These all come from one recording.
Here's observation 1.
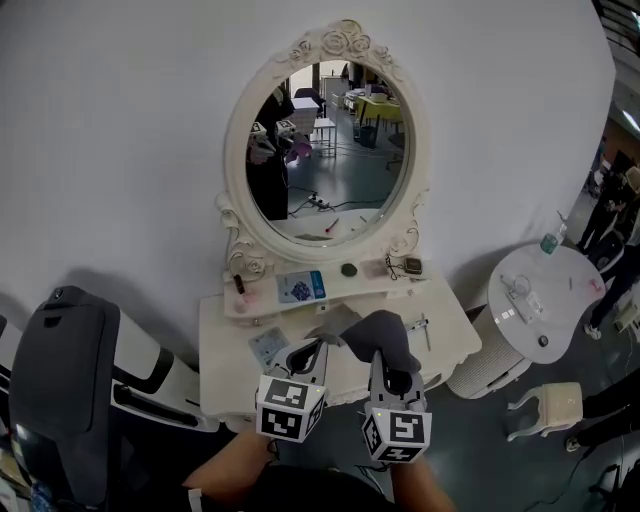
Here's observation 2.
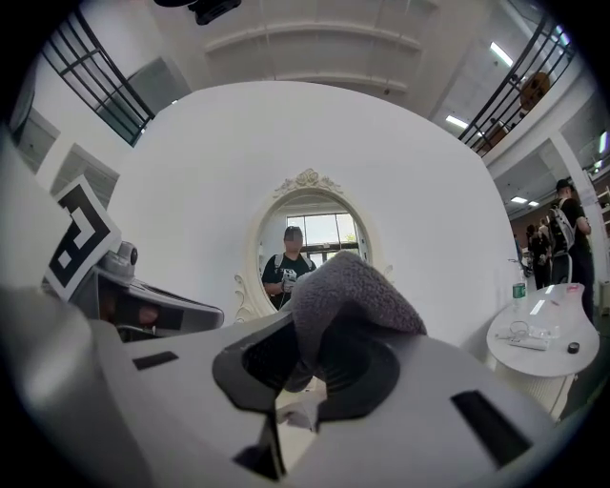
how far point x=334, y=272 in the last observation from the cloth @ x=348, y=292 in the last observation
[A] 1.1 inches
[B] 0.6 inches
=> [B] 0.6 inches
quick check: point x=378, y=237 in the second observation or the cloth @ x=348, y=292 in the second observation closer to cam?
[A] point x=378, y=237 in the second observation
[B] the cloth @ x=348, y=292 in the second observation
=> [B] the cloth @ x=348, y=292 in the second observation
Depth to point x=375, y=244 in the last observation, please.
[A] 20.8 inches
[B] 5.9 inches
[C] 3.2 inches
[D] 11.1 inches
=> [A] 20.8 inches
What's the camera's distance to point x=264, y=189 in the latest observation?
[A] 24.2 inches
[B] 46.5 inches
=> [A] 24.2 inches
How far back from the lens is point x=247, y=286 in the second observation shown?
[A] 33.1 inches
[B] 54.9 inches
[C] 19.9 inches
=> [C] 19.9 inches
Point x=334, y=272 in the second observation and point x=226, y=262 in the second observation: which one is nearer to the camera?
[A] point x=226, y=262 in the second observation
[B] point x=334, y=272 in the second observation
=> [B] point x=334, y=272 in the second observation
